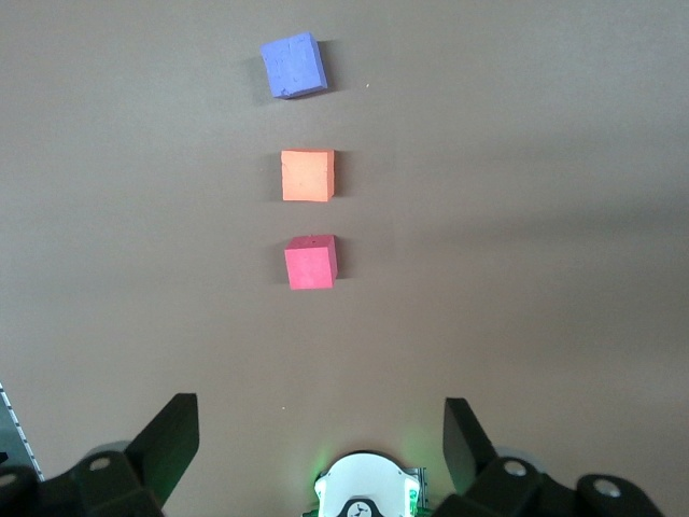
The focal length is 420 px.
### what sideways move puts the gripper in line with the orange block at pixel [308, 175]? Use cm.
That's 4.0 cm left.

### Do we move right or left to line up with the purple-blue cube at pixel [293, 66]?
Looks like left.

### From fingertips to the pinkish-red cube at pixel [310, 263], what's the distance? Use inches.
Close to 16.1 in.

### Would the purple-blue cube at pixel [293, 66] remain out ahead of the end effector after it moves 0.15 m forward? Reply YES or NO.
YES

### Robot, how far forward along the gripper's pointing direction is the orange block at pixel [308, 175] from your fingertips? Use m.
0.375 m or so.

